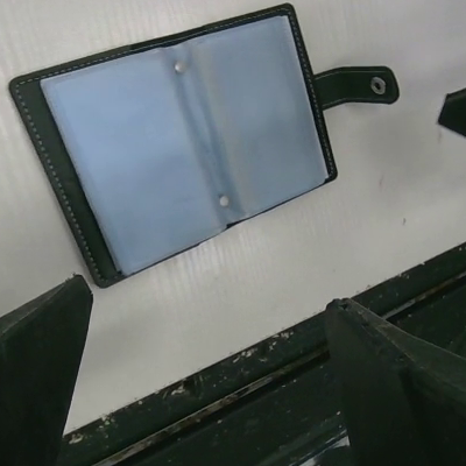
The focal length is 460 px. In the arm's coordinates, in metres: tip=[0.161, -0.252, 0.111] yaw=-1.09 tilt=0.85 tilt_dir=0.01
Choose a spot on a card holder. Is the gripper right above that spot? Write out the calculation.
Card holder: at (171, 139)
Going straight down, the gripper lands at: (130, 269)
Error right in the picture ≈ 0.023 m
Error up in the picture ≈ 0.064 m
Picture right, in the arm's axes = (cos(yaw), sin(yaw)) = (cos(-1.09), sin(-1.09)) = (0.462, -0.887)
Picture up, in the arm's axes = (-sin(yaw), cos(yaw)) = (0.887, 0.462)
Move = error right * picture right + error up * picture up = 0.023 * (0.462, -0.887) + 0.064 * (0.887, 0.462) = (0.067, 0.009) m
Goal = tip + move = (0.161, -0.252) + (0.067, 0.009) = (0.228, -0.243) m
Length of the move = sqrt(0.067^2 + 0.009^2) = 0.068 m
Lined up (within 0.02 m)? 0.068 >= 0.02, so no
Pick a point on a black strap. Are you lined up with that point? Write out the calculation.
Black strap: at (361, 84)
Going straight down, the gripper lands at: (130, 269)
Error right in the picture ≈ 0.131 m
Error up in the picture ≈ 0.098 m
Picture right, in the arm's axes = (cos(yaw), sin(yaw)) = (cos(-1.09), sin(-1.09)) = (0.462, -0.887)
Picture up, in the arm's axes = (-sin(yaw), cos(yaw)) = (0.887, 0.462)
Move = error right * picture right + error up * picture up = 0.131 * (0.462, -0.887) + 0.098 * (0.887, 0.462) = (0.147, -0.071) m
Goal = tip + move = (0.161, -0.252) + (0.147, -0.071) = (0.308, -0.323) m
Length of the move = sqrt(0.147^2 + (-0.071)^2) = 0.163 m
Lined up (within 0.02 m)? 0.163 >= 0.02, so no
